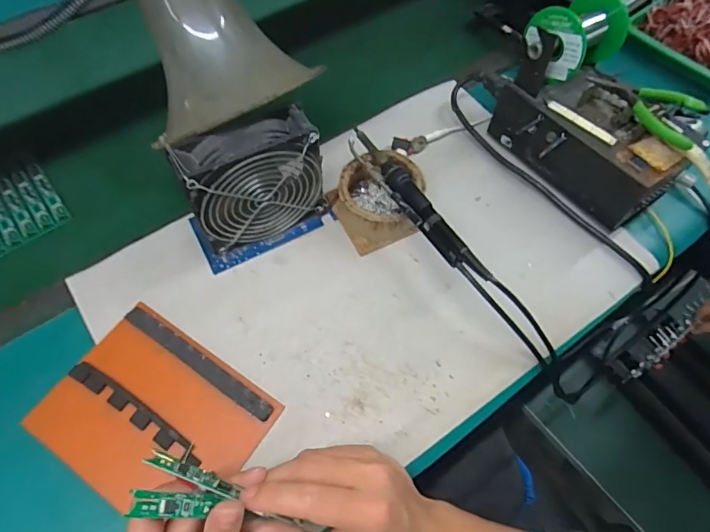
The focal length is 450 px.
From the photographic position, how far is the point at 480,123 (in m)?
0.531

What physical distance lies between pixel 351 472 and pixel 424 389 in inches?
4.55

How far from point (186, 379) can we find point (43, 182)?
294 mm

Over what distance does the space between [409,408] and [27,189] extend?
1.523ft

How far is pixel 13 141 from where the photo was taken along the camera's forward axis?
520 millimetres

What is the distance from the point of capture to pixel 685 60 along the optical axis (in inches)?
22.48

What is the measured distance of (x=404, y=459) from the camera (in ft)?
1.209

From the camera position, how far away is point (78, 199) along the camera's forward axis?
20.27 inches

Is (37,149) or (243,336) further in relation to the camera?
(37,149)

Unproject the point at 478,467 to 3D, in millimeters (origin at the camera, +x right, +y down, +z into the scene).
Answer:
(156, 254, 569)

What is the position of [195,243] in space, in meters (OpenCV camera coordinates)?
(-0.162, -0.023, 0.459)

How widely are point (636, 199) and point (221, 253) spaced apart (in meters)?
0.396

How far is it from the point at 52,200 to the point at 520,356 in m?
0.503

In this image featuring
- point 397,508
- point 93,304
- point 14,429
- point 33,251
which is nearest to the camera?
point 397,508

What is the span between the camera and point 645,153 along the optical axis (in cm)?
41.7

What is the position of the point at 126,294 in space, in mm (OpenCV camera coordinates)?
(-218, 27, 431)

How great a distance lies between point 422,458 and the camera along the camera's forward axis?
0.373m

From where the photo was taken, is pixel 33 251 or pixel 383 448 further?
pixel 33 251

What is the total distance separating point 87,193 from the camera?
52.4 centimetres

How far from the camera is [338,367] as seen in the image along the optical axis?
1.326ft

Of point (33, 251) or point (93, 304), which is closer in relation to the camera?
point (93, 304)

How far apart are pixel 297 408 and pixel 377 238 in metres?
0.177

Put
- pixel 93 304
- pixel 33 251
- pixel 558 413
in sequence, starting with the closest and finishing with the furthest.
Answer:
pixel 93 304, pixel 33 251, pixel 558 413
